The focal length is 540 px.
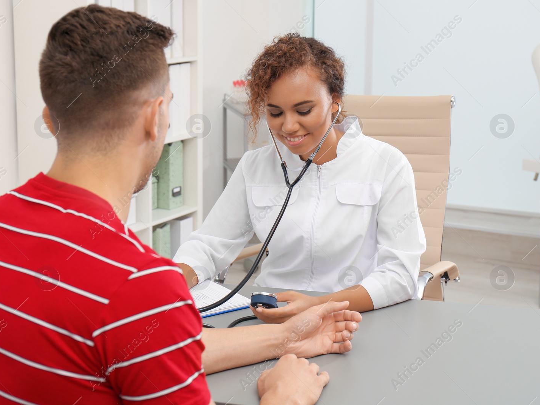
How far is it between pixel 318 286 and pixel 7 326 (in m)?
0.94

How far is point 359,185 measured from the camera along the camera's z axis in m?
1.43

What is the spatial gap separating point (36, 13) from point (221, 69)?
4.51 feet

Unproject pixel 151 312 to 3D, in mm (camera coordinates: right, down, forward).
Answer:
(-125, 117, 576)

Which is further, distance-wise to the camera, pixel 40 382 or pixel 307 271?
pixel 307 271

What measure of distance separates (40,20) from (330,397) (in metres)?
1.64

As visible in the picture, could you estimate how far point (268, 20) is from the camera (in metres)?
3.32

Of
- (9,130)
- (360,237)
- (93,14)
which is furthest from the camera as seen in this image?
(9,130)

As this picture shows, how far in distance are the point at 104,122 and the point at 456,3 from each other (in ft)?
9.49

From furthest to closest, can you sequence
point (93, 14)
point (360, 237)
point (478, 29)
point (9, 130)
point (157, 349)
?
point (478, 29) > point (9, 130) > point (360, 237) > point (93, 14) > point (157, 349)

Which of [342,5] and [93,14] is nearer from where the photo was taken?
[93,14]

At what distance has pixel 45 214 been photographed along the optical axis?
2.06 ft

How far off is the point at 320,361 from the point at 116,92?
585mm

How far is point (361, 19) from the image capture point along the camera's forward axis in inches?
131

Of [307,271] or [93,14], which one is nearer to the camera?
[93,14]

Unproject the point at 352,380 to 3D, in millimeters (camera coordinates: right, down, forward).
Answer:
(138, 298, 904)

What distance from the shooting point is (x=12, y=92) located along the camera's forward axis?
193 centimetres

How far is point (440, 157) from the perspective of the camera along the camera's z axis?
1860 millimetres

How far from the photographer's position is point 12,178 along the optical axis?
6.43 feet

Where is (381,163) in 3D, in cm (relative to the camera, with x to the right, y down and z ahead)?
(30, -10, 143)

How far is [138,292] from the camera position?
1.89ft

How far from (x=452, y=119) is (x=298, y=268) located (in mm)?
2160

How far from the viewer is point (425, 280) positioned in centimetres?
145
